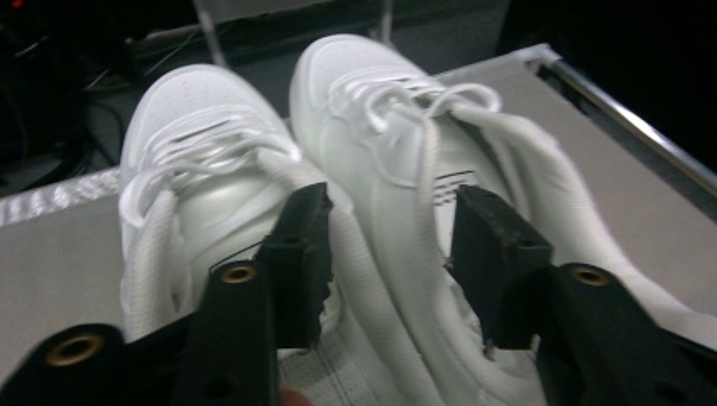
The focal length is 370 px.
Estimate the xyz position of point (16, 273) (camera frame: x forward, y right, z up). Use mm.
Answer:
(214, -201, -41)

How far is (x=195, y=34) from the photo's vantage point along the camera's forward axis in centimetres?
166.3

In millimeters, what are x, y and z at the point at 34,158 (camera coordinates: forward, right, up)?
(1325, -1178, 165)

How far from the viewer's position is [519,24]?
128.9 cm

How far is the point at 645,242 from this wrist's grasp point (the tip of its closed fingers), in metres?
0.217

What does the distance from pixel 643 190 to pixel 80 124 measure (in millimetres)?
1731

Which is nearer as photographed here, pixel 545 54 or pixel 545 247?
pixel 545 247

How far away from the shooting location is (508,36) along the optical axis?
1336mm

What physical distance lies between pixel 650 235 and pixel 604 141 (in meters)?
0.082

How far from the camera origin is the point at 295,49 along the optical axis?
167.4 centimetres

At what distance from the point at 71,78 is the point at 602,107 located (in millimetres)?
1881

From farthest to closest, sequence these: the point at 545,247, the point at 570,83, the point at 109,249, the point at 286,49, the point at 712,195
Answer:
the point at 286,49
the point at 570,83
the point at 712,195
the point at 109,249
the point at 545,247

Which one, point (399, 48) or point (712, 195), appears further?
point (399, 48)

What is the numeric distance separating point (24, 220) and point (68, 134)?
4.687 feet

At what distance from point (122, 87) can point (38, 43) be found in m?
0.290

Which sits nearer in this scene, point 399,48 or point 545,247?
point 545,247

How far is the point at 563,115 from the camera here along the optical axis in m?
0.298

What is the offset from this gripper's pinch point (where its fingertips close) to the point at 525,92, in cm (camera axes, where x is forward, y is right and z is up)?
(19.8, 13.2, 10.2)

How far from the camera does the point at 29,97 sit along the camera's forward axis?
1.200 metres

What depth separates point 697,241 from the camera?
236 millimetres

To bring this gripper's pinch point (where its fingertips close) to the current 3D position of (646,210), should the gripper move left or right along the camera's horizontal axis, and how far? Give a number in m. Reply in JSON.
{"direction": "right", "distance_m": 0.189}

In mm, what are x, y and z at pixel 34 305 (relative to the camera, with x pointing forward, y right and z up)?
(203, -181, -57)

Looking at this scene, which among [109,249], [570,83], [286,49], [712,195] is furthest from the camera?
[286,49]

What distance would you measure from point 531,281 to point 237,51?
71.96 inches

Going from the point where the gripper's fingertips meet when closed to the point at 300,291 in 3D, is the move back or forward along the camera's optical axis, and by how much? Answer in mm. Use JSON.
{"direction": "back", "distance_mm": 41}

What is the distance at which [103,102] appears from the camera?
4.940 ft

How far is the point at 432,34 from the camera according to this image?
1744mm
